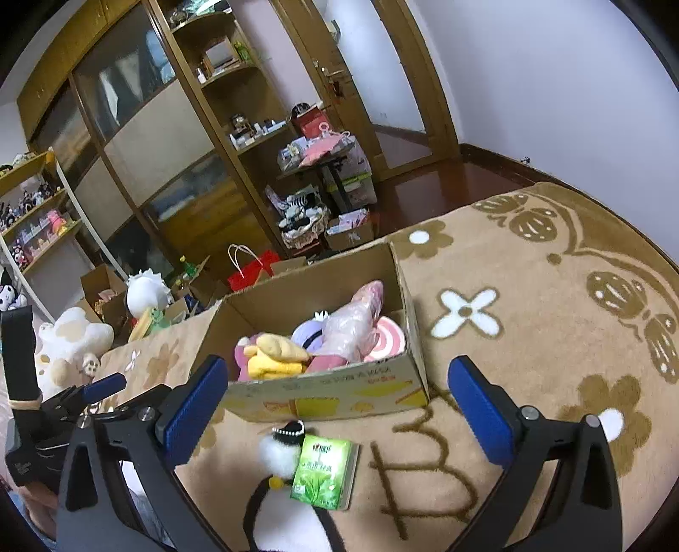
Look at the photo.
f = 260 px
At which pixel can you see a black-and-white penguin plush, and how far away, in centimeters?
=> (x=280, y=463), 21.1 centimetres
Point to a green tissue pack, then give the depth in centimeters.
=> (x=325, y=471), 19.7 centimetres
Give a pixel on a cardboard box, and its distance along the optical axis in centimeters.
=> (x=331, y=395), 21.7 centimetres
